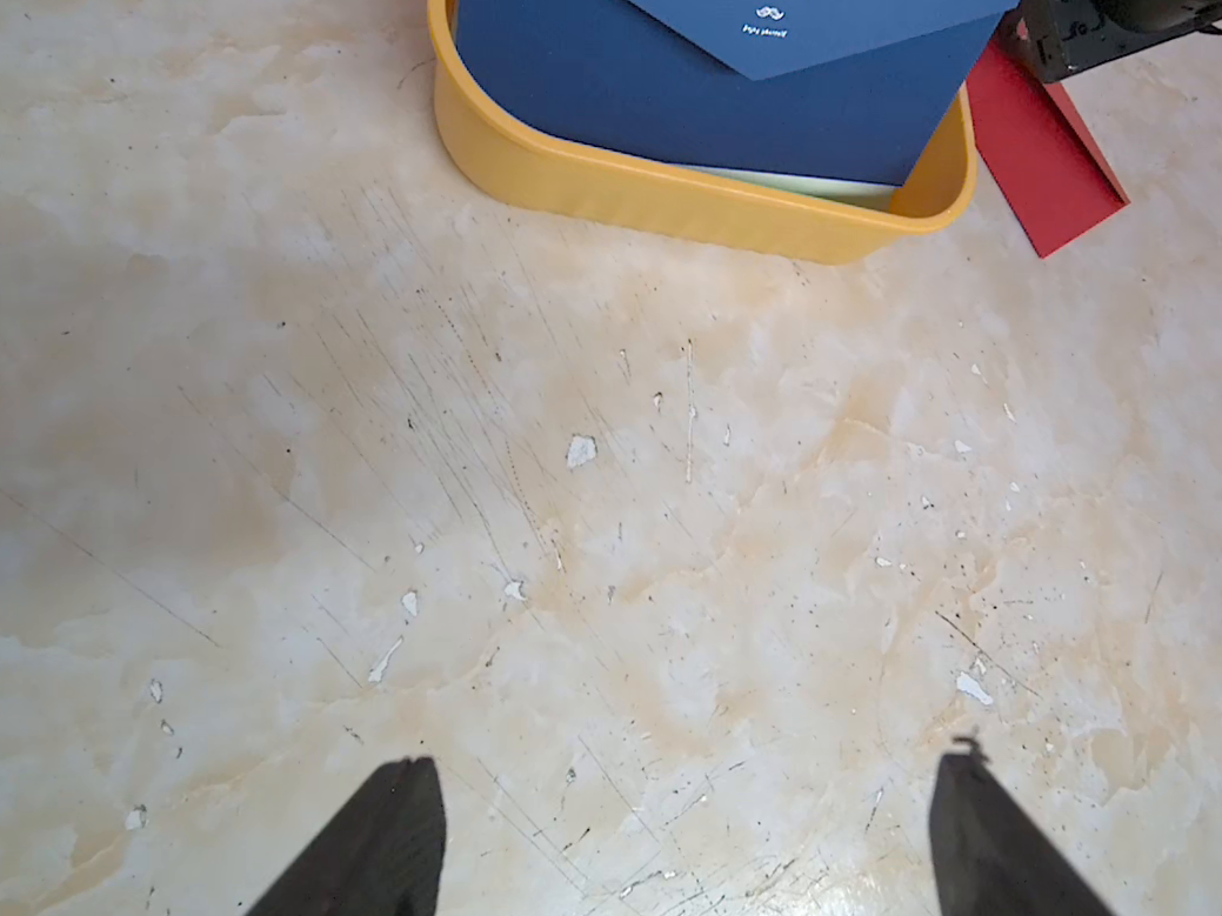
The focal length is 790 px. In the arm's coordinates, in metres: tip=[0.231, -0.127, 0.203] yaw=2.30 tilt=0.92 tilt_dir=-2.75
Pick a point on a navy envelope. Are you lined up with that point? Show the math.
Navy envelope: at (632, 38)
Going straight down, the gripper lands at: (434, 738)
Offset right in the picture ≈ 0.036 m
Offset up in the picture ≈ 0.222 m
Picture right, in the arm's axes = (cos(yaw), sin(yaw)) = (cos(2.30), sin(2.30)) = (-0.666, 0.746)
Picture up, in the arm's axes = (-sin(yaw), cos(yaw)) = (-0.746, -0.666)
Move = offset right × picture right + offset up × picture up = 0.036 × (-0.666, 0.746) + 0.222 × (-0.746, -0.666) = (-0.190, -0.121) m
New position = tip + move = (0.231, -0.127) + (-0.190, -0.121) = (0.041, -0.248) m
Length of the move = √((-0.190)² + (-0.121)²) = 0.225 m
Lined up (within 0.02 m)? 0.225 ≥ 0.02, so no
